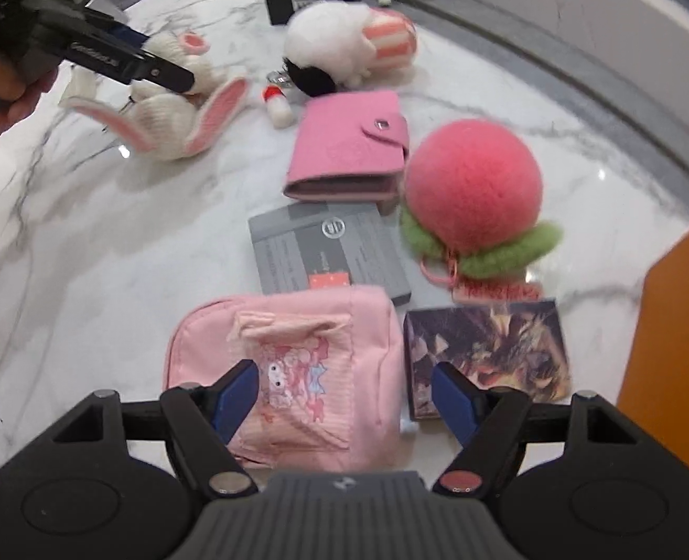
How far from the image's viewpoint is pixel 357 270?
0.229m

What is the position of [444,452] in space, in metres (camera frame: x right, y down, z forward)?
(0.055, 0.095, 0.196)

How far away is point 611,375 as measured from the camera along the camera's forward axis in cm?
20.2

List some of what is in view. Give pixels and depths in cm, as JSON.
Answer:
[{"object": "pink pouch", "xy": [296, 358], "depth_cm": 18.2}, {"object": "art card", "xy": [490, 348], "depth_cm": 19.4}, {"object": "grey packet", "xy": [327, 254], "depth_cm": 23.5}]

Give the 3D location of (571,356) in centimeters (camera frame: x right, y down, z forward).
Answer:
(14.0, 4.7, 21.1)

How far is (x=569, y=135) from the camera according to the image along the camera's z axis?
0.935 feet

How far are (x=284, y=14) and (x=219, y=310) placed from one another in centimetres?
36.8

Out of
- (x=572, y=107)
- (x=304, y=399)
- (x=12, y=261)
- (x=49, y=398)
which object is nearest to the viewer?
(x=304, y=399)

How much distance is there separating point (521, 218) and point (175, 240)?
0.230 meters

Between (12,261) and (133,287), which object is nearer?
(133,287)

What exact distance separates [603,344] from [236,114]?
0.342 meters

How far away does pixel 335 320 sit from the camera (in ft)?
0.592

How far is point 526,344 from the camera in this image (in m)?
0.193

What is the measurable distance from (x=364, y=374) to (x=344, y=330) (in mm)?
22

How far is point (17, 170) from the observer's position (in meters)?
0.339

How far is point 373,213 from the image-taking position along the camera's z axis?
244 millimetres

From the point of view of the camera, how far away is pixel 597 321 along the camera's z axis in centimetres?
21.8

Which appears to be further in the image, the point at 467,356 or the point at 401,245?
the point at 401,245
